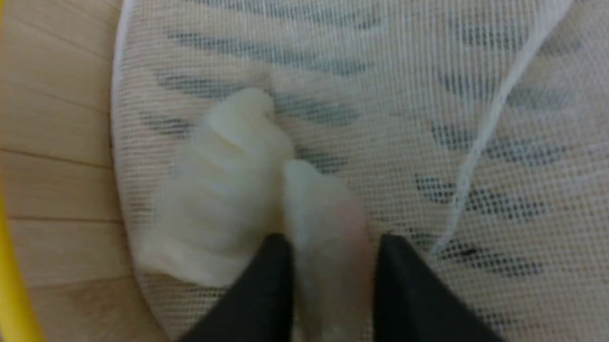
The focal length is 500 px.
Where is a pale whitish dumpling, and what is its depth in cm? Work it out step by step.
Location: (215, 203)
Endpoints: (195, 282), (256, 89)
Span in pixels = √((256 - 195)² + (282 - 89)²) = 202 px
Actual span ≈ 5.0 cm
Distance = focal length × actual span / span in pixels = 500 × 5.0 / 202 = 12.4 cm
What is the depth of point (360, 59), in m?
0.129
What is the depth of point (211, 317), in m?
0.081
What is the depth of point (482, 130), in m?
0.118
